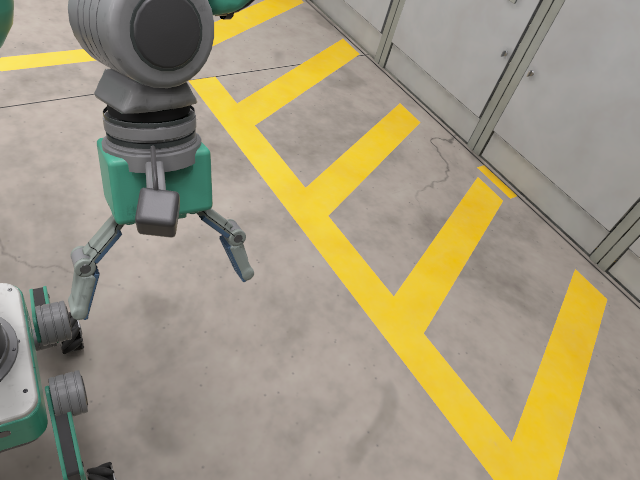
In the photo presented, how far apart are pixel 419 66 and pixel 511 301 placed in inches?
52.11

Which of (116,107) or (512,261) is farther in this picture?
(512,261)

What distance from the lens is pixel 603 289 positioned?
216.8cm

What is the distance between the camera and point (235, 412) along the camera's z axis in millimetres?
1499

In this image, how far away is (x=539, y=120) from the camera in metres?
2.254

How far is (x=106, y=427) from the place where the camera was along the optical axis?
4.583 feet

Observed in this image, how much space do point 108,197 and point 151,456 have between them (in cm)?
116.1

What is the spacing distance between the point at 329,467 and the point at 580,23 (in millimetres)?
1765

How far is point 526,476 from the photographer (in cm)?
156.3

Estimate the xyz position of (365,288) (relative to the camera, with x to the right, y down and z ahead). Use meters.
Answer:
(0.157, 0.168, 1.897)

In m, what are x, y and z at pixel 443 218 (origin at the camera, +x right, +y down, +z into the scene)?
(0.505, -0.088, 2.240)

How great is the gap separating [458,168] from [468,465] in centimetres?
136.9

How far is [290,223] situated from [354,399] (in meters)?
0.708

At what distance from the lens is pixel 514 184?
2467 mm

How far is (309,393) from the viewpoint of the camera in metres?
1.586

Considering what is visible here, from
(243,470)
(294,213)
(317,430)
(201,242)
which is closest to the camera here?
(243,470)

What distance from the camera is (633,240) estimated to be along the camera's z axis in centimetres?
208.6

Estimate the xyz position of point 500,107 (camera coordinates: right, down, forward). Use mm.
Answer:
(791, -581, 2402)

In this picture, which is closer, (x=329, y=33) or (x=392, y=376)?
(x=392, y=376)

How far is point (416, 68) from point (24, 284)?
2.027 meters

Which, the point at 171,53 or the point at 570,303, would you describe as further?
the point at 570,303

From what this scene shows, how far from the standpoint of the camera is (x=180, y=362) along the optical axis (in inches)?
61.45

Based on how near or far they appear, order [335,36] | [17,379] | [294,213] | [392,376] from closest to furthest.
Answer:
[17,379], [392,376], [294,213], [335,36]
